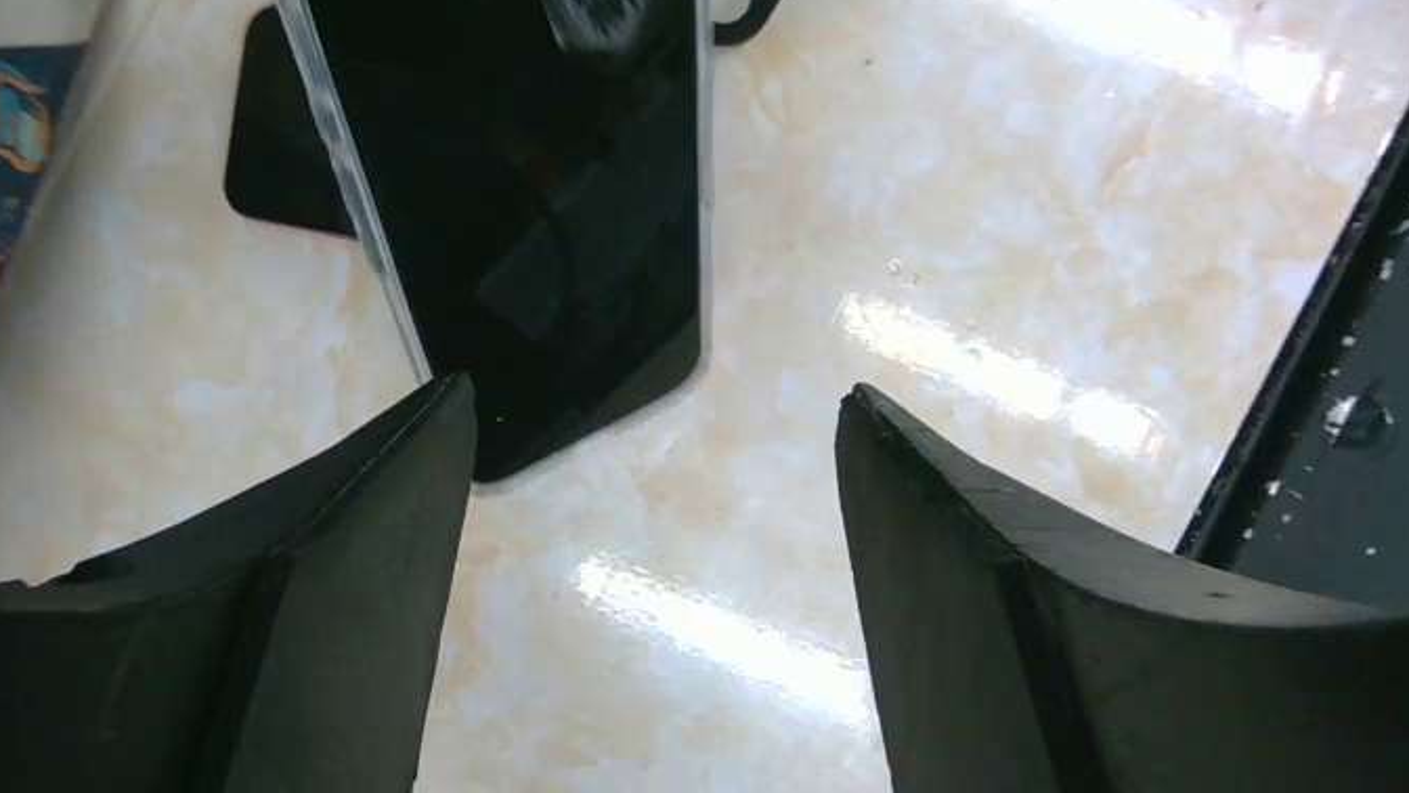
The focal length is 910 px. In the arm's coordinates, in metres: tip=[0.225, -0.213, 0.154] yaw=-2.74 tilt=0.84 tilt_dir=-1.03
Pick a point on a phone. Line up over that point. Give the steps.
Phone: at (550, 206)
Where the gripper would land: (715, 335)
Gap right in the image ≈ -0.024 m
Gap up in the image ≈ 0.035 m
Image right, in the arm's axes = (cos(yaw), sin(yaw)) = (cos(-2.74), sin(-2.74)) = (-0.920, -0.391)
Image up, in the arm's axes = (-sin(yaw), cos(yaw)) = (0.391, -0.920)
Move = gap right * image right + gap up * image up = -0.024 * (-0.920, -0.391) + 0.035 * (0.391, -0.920) = (0.036, -0.023) m
Target = tip + move = (0.225, -0.213) + (0.036, -0.023) = (0.261, -0.236) m
Length of the move = sqrt(0.036^2 + (-0.023)^2) = 0.043 m
Lined up to begin with (within 0.02 m)? 0.043 >= 0.02, so no
